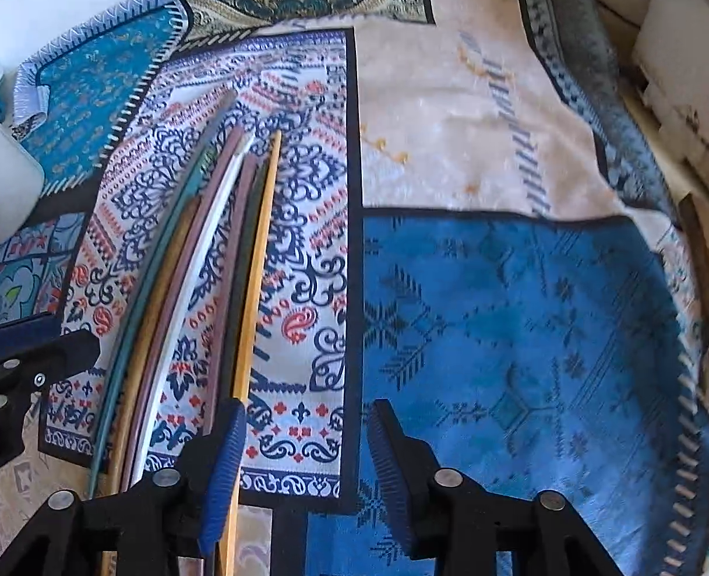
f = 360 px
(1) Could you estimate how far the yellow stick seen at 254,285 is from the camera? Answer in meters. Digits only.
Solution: 0.158
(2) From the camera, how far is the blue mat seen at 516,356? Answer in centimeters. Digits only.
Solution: 14.6
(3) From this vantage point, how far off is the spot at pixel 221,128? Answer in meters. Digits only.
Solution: 0.204
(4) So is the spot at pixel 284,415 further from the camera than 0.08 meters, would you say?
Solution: Yes
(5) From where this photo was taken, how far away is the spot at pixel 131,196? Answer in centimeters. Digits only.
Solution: 18.7
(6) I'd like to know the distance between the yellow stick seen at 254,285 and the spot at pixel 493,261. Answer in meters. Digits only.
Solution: 0.113
